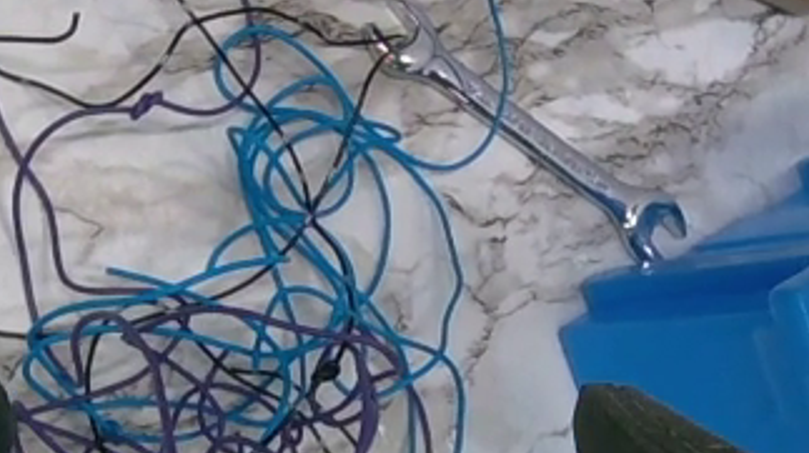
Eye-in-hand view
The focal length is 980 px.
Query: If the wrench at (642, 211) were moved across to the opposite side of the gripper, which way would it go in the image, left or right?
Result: Left.
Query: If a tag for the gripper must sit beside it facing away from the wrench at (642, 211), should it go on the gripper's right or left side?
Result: Left.
